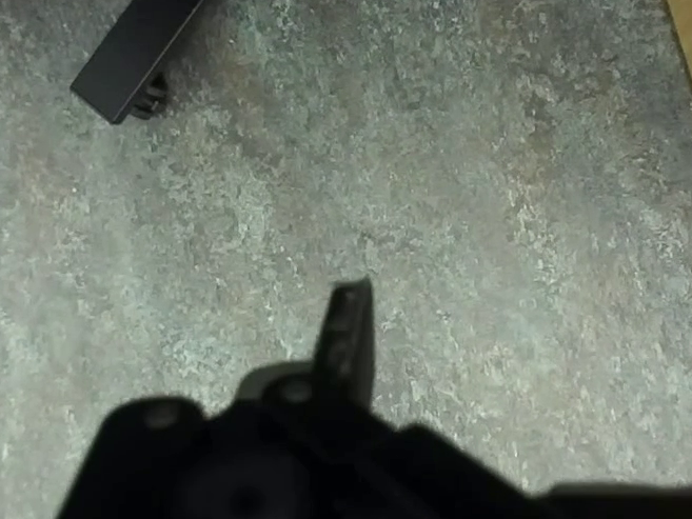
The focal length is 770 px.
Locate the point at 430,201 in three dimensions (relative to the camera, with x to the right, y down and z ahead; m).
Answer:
(0.102, -0.070, 0.919)

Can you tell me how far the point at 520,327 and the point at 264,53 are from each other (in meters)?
0.46

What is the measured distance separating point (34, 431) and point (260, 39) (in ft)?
1.96

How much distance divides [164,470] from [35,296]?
1.03 metres

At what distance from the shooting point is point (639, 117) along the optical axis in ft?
2.79

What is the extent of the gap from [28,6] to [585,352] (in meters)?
0.82

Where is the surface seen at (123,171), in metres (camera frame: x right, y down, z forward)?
(-0.279, -0.114, 1.011)

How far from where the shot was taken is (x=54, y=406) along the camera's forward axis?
1.07 meters

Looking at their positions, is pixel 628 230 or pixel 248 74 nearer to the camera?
pixel 628 230

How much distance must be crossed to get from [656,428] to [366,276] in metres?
0.39

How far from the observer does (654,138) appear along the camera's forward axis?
85.0cm

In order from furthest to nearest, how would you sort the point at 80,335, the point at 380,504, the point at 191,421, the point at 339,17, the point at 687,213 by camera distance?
the point at 80,335 > the point at 339,17 > the point at 687,213 > the point at 191,421 > the point at 380,504

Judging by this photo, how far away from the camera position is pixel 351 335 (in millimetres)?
136

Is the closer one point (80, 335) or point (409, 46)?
point (409, 46)

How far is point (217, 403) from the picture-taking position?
1.02 m

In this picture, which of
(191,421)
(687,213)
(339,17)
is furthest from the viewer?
(339,17)

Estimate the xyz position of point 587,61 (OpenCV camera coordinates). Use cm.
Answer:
(27.7, -22.8, 85.6)

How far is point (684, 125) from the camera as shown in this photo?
0.84 metres

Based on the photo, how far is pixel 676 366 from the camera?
0.88m

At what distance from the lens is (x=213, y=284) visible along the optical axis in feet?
3.28

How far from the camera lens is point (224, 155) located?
0.98m

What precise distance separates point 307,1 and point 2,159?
452 mm

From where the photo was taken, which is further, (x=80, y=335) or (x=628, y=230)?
(x=80, y=335)
